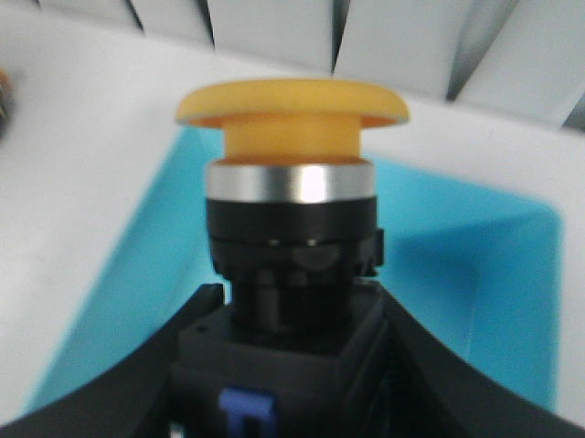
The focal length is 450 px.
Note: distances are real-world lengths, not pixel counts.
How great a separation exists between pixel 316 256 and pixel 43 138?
1.363 ft

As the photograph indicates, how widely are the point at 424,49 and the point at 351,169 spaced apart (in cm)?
35.2

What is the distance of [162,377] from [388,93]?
62mm

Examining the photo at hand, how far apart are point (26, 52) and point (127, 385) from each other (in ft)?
1.63

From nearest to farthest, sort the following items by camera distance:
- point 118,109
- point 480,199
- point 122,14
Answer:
point 480,199, point 118,109, point 122,14

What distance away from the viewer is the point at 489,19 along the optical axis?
0.36m

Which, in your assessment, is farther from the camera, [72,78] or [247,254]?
[72,78]

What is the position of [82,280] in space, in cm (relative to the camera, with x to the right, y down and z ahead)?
(-16.3, 5.7, 35.6)

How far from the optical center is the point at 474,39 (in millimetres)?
386

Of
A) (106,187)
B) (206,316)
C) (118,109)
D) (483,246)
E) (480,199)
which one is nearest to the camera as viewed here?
(206,316)

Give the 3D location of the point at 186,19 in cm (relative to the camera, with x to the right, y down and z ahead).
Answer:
(-10.1, -18.3, 44.0)

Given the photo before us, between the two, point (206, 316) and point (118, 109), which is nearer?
point (206, 316)

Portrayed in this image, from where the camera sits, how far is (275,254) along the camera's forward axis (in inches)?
2.98

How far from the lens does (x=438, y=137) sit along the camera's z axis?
0.42 meters

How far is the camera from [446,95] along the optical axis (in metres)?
0.45

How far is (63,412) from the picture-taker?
0.06 metres

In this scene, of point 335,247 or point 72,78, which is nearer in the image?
point 335,247

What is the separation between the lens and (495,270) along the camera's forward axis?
32.4 centimetres

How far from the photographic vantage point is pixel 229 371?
0.07 metres

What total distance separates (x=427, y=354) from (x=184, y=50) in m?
0.45

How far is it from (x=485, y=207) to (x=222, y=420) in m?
0.27

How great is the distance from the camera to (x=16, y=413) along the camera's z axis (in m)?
0.31

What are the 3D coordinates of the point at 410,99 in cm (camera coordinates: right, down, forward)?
(11.9, -10.8, 44.4)
